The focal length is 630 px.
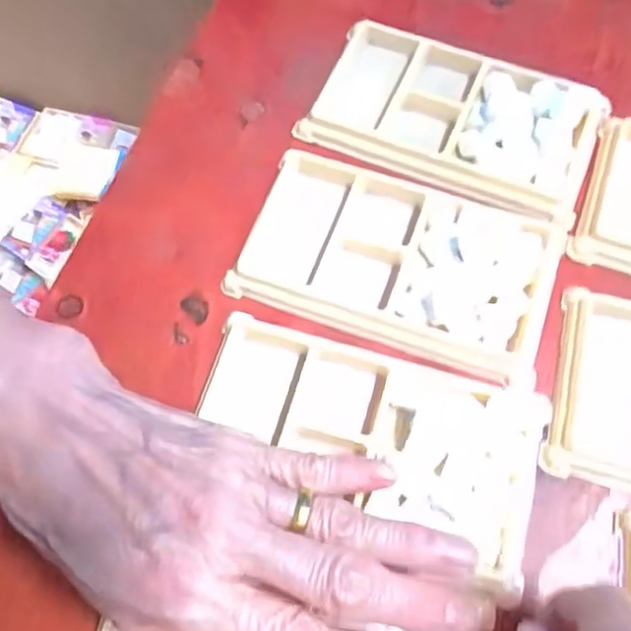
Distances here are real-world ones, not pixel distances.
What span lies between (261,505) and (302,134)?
19.0 cm

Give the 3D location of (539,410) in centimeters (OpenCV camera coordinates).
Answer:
(9.0, 3.8, 25.3)

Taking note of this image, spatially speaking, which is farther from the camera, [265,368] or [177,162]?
[177,162]

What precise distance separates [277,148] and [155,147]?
63 mm

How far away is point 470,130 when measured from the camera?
0.990 feet

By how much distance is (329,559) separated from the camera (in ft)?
0.616

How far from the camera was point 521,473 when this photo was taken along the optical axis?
232 mm

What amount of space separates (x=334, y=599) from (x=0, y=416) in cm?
11.9

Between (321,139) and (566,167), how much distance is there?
0.118 meters

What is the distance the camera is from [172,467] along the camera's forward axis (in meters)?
0.197

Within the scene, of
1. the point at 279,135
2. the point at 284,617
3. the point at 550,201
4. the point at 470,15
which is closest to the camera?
the point at 284,617

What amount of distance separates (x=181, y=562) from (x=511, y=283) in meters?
0.175

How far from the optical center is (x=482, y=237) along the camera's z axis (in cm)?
27.9

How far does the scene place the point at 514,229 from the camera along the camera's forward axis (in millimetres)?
279

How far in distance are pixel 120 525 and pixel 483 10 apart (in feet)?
1.105

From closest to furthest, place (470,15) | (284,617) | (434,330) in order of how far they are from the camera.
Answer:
(284,617)
(434,330)
(470,15)

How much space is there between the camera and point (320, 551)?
19.0cm

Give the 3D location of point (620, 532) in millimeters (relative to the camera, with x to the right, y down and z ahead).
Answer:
(113, 80, 234)

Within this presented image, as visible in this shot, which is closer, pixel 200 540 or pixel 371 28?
pixel 200 540

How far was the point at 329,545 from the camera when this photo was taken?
0.632ft

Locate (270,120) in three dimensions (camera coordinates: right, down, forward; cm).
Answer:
(-2.3, -10.0, 32.1)

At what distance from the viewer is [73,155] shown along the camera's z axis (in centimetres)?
71.7

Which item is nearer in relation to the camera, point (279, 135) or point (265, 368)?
point (265, 368)
